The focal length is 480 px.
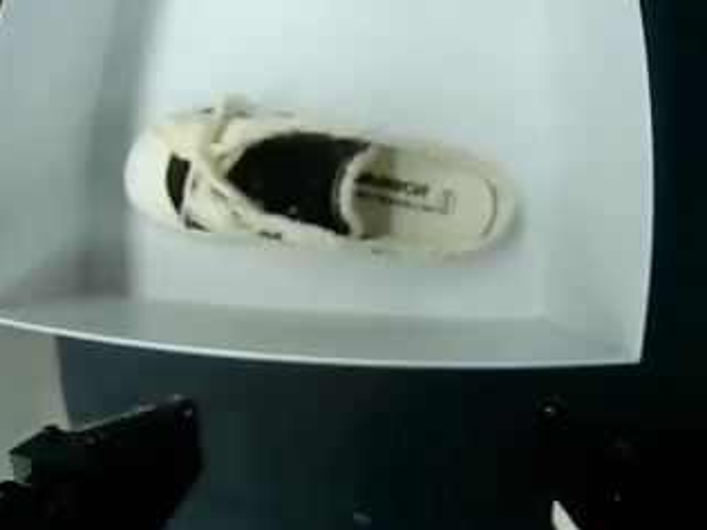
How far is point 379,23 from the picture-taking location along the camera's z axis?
1.095 feet

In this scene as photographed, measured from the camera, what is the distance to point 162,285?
34.7 centimetres

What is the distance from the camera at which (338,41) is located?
13.19 inches

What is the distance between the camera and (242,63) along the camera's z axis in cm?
33.7

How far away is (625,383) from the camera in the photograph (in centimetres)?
34.6

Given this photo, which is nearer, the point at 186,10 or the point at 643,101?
the point at 643,101

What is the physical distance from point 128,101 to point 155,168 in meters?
0.101

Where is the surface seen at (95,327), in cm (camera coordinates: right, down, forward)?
(-13.8, 3.5, 22.5)

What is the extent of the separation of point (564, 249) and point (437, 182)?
4.02 inches

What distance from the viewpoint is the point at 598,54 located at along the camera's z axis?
24.6 cm

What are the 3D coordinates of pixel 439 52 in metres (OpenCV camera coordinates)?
(0.066, -0.163, 0.334)

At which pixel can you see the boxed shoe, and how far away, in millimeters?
[314, 180], 268 millimeters

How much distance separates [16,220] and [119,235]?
0.098 meters

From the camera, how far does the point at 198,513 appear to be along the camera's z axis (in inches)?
14.06

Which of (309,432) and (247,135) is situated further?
(309,432)

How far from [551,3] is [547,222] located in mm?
180

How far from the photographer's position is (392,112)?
13.28 inches

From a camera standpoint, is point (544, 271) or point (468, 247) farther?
point (544, 271)
